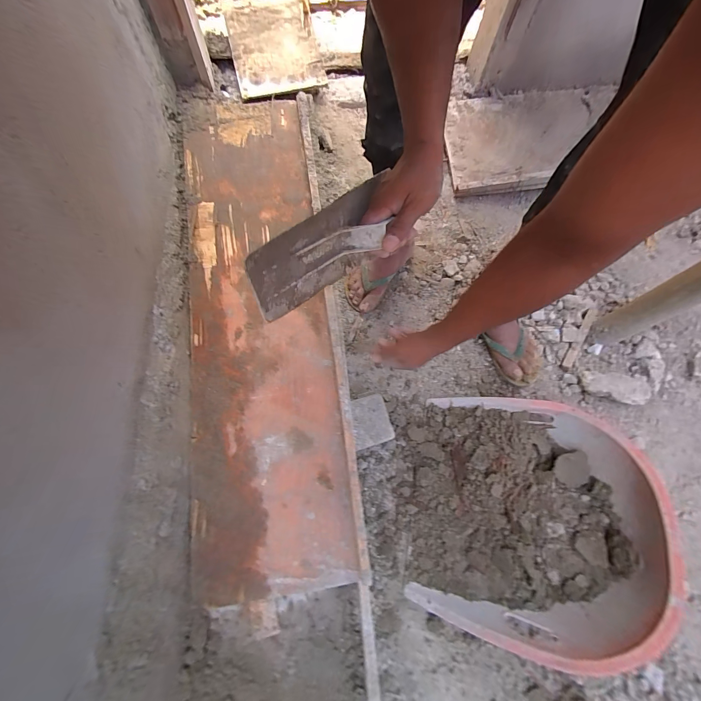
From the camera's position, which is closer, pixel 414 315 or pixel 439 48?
pixel 439 48

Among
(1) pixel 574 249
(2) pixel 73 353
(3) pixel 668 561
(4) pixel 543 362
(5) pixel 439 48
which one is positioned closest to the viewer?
(1) pixel 574 249

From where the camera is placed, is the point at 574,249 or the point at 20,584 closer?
the point at 574,249

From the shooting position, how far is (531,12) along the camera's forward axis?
77.6 centimetres

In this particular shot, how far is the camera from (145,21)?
68.4cm

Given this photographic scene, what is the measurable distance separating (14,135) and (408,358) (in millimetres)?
590

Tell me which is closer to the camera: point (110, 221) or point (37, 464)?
point (37, 464)

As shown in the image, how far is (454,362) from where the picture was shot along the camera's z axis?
29.71 inches

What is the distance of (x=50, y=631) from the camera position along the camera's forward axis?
1.176 ft

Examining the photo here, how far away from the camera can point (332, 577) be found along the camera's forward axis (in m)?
0.531

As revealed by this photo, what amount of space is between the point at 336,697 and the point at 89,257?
79.5 centimetres

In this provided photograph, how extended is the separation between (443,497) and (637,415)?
54.0 centimetres

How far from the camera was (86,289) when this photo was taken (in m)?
0.435

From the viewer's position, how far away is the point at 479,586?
1.851ft

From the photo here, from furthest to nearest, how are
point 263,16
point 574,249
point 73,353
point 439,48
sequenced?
1. point 263,16
2. point 73,353
3. point 439,48
4. point 574,249

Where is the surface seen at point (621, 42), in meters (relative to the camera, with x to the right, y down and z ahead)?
(0.723, -0.823, 0.817)

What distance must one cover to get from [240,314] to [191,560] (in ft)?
1.524

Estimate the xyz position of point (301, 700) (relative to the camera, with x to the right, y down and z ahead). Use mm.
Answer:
(-81, 569, 497)

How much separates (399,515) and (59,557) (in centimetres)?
53.3

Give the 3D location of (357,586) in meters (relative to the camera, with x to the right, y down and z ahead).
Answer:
(0.013, 0.420, 0.544)

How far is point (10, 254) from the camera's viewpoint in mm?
329

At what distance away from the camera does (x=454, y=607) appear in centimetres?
55.9

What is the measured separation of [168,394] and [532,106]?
4.129ft
